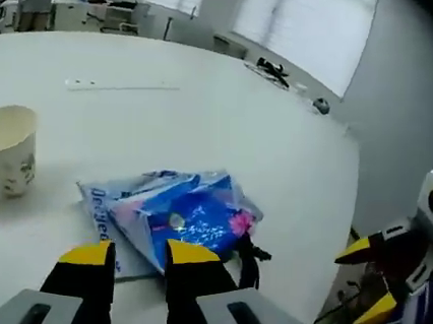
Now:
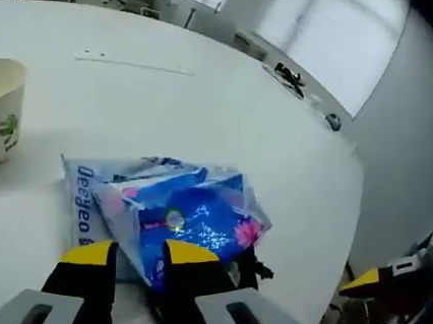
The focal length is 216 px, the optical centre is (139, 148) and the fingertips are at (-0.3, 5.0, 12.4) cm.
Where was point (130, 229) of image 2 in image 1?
[143, 232]
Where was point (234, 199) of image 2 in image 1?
[225, 197]
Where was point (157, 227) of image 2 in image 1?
[163, 228]
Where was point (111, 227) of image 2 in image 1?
[126, 234]
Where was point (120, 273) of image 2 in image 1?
[134, 271]
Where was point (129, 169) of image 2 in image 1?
[133, 185]
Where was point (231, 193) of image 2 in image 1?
[222, 192]
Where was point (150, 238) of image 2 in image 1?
[159, 237]
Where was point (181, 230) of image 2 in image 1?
[183, 228]
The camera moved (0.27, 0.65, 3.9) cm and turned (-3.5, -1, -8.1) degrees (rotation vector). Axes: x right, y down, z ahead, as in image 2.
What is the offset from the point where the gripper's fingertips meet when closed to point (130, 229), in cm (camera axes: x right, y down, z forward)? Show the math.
Same point in image 1: (143, 232)
Lens distortion: too large to triangulate
Depth ~ 13.2 cm
Right of the camera ~ -0.6 cm
Down from the camera ~ 5.2 cm
Offset = (right, down, depth) - fingertips = (-0.6, 5.2, 13.2) - (-0.3, 5.0, 12.4) = (-0.3, 0.2, 0.8) cm
Is that point where the fingertips would close? maybe
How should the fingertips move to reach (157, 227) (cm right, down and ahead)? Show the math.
Same point in image 1: (163, 228)
Lens distortion: too large to triangulate
Depth ~ 14.8 cm
Right of the camera ~ 1.3 cm
Down from the camera ~ 5.6 cm
Offset = (right, down, depth) - fingertips = (1.3, 5.6, 14.8) - (-0.3, 5.0, 12.4) = (1.6, 0.6, 2.4) cm
Is that point where the fingertips would close? no
